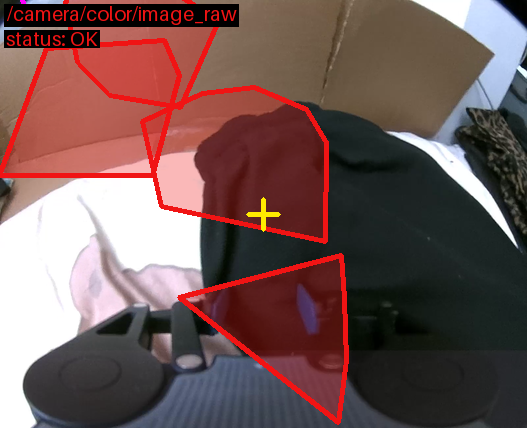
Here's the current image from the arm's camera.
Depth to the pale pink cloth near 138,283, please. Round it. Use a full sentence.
The pale pink cloth near 138,283 has a depth from the camera of 15 cm.
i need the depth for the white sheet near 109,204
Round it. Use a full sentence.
Relative to the camera, the white sheet near 109,204 sits at a depth of 18 cm.
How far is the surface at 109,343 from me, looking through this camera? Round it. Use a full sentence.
The distance from the camera to the surface at 109,343 is 6 cm.
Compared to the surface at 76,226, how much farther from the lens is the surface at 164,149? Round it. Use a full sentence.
With the surface at 76,226 set to zero depth, the surface at 164,149 sits at 10 cm.
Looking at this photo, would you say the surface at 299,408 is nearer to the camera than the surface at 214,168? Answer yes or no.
Yes.
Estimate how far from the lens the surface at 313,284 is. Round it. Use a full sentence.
The surface at 313,284 lies at roughly 14 cm from the camera.
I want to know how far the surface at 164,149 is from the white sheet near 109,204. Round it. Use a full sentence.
Taking depth into account, the surface at 164,149 and the white sheet near 109,204 are 11 cm apart.
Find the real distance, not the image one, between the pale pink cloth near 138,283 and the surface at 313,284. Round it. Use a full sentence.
The Euclidean distance from the pale pink cloth near 138,283 to the surface at 313,284 measures 12 cm.
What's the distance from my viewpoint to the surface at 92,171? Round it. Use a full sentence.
The distance from the camera to the surface at 92,171 is 23 cm.
